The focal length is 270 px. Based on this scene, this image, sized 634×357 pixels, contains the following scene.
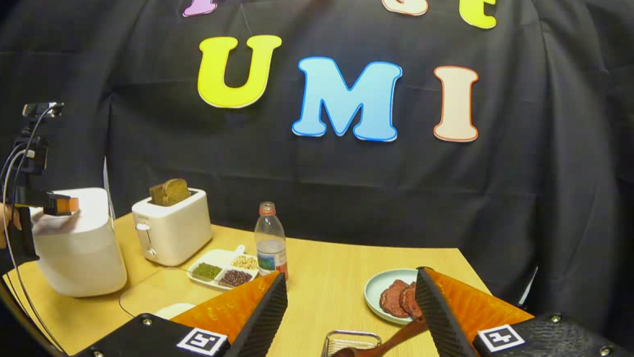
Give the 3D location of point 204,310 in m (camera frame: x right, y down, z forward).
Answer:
(-0.054, 0.069, 0.099)

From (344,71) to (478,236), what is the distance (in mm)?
864

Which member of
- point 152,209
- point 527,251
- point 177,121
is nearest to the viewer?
point 152,209

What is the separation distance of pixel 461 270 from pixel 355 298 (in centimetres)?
30.8

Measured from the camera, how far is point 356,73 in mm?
852

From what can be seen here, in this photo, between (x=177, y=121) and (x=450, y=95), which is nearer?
(x=450, y=95)

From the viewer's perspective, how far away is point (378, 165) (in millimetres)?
893

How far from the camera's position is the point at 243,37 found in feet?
2.871

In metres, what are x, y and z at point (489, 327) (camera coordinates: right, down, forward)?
(0.063, 0.068, 0.069)

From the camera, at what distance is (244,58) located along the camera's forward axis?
888mm

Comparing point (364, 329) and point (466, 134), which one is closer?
point (364, 329)

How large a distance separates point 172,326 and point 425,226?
948 millimetres

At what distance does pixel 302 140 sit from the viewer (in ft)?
3.008

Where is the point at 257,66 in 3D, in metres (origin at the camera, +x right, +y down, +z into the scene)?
(-0.236, -0.471, 0.887)

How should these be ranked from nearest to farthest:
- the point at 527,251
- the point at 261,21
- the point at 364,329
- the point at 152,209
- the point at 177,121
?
the point at 364,329 < the point at 152,209 < the point at 527,251 < the point at 261,21 < the point at 177,121

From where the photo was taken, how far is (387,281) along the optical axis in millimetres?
555

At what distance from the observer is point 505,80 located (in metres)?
0.738

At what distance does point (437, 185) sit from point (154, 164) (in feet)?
3.792

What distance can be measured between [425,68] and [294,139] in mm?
563

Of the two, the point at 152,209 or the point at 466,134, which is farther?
the point at 466,134

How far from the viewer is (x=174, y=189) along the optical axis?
2.076 feet

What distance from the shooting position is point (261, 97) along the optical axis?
35.69 inches

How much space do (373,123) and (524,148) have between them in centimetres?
58.3
